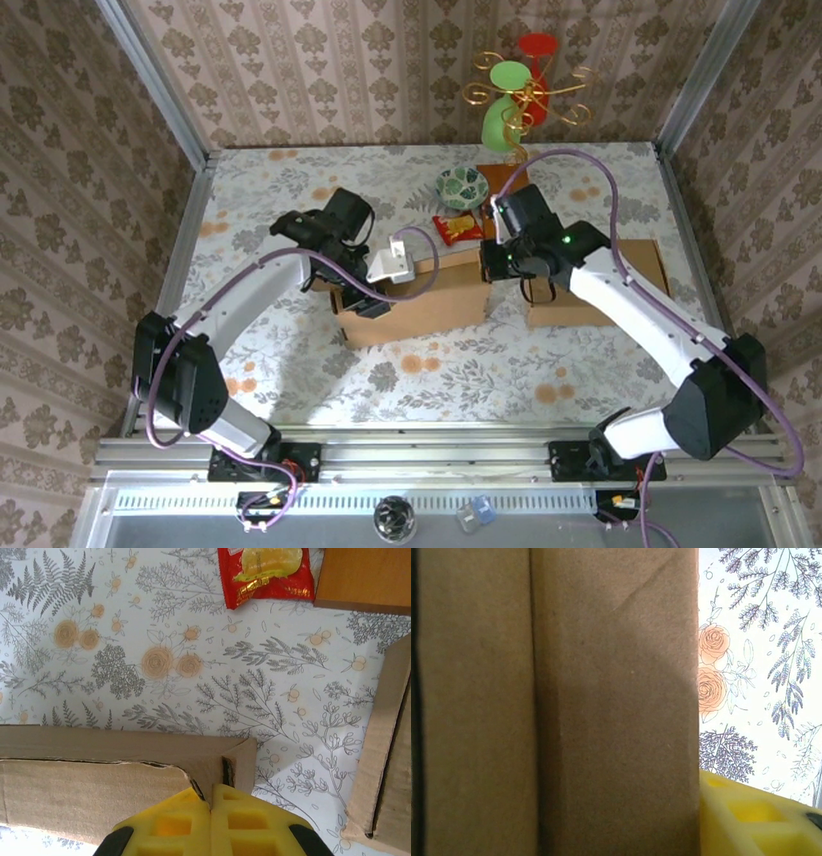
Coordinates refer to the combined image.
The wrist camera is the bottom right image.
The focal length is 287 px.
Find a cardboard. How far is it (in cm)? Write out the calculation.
Location: (596, 687)
Edges: (536, 680), (695, 679)
Size in the image = √((695 - 536)² + (680 - 679)²) = 159 px
Physical size ≈ 3.7 cm
Distance from the camera = focal length × physical size / size in the image = 287 × 3.7 / 159 = 6.7 cm
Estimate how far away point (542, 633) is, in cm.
6.5
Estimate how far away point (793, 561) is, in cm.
24.1
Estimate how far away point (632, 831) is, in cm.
6.4
